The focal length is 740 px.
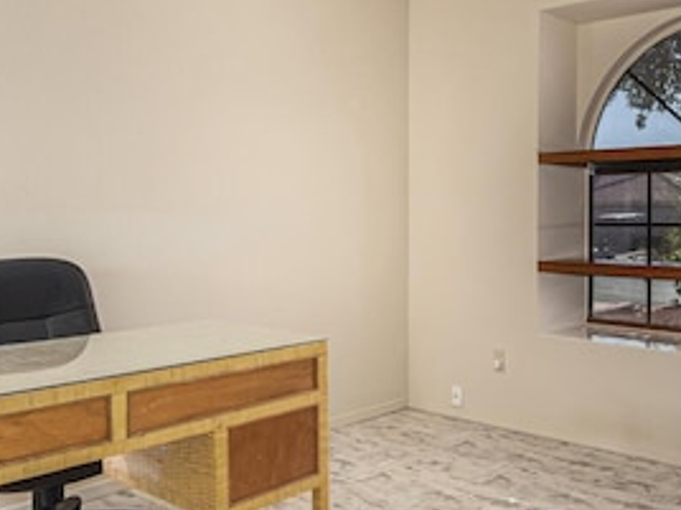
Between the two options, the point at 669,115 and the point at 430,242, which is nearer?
the point at 669,115

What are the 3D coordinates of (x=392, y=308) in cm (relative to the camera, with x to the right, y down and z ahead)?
(33, 30, 434)

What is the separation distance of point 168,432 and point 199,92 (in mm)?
1956

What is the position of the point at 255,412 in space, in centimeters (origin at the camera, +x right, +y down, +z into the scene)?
(-22, 43, 213)

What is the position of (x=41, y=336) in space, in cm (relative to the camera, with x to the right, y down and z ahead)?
(-97, 26, 270)

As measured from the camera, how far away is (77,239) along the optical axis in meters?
3.22

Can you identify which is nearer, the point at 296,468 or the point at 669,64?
the point at 296,468

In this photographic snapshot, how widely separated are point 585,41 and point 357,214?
1570mm

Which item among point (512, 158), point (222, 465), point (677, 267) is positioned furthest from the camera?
point (512, 158)

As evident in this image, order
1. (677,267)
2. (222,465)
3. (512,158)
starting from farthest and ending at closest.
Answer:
(512,158)
(677,267)
(222,465)

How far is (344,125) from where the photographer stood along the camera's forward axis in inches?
159

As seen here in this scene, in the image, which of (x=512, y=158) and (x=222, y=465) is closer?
(x=222, y=465)

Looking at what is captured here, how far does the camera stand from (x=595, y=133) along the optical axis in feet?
12.6

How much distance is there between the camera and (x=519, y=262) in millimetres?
3801

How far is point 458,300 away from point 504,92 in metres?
1.18

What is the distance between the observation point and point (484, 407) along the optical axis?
403cm

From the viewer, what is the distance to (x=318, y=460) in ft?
7.47

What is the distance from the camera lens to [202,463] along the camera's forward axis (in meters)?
2.11

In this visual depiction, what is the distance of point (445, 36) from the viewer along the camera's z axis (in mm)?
4105

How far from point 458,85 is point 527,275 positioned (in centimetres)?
113

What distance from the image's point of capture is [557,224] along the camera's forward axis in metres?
3.83

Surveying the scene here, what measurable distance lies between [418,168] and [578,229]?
99 centimetres

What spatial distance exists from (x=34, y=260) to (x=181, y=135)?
94 centimetres
